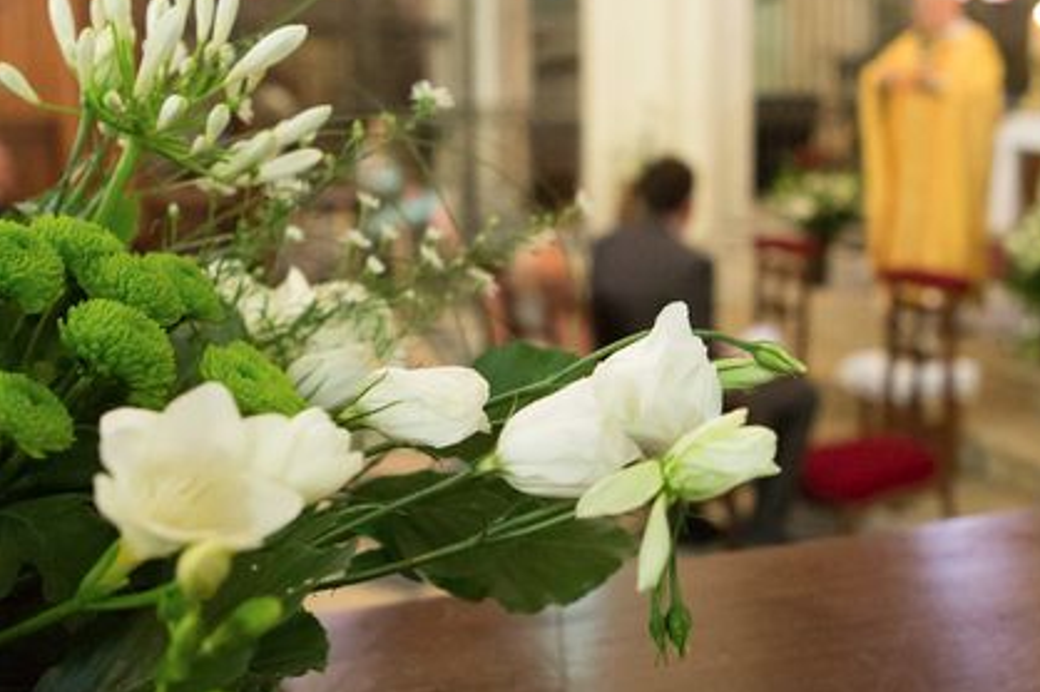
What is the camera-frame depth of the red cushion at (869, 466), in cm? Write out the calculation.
Opposite edges: (800, 483), (935, 457)
Actual size parallel to the image plane ≈ 36.0 cm
Size in the image = √((935 − 800)² + (483 − 457)²) = 137 px
Focal length ≈ 1530 px
Distance from the camera = focal length × actual size / size in the image = 1530 × 36.0 / 137 = 402.0 cm
